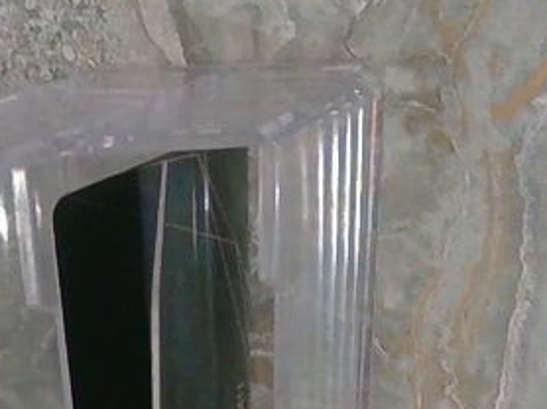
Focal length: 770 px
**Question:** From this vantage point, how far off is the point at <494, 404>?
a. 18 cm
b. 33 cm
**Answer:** a

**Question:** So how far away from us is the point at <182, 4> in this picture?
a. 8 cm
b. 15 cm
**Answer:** b

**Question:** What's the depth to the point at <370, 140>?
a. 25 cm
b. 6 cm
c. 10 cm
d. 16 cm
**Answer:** d

